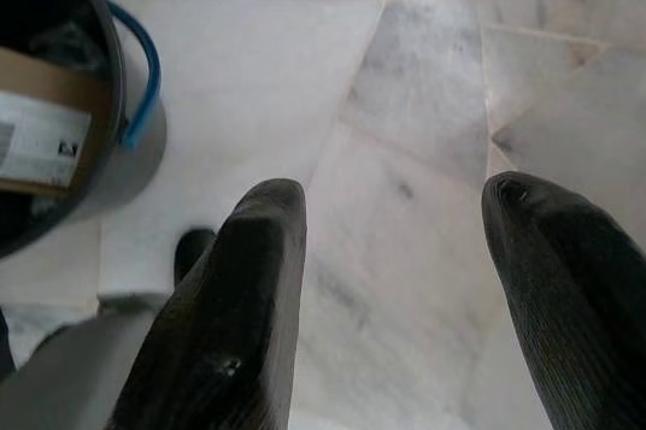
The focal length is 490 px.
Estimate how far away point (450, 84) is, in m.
0.70
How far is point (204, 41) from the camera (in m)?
0.67
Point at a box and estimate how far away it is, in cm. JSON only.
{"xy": [30, 118], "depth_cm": 51.2}
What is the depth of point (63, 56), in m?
0.54
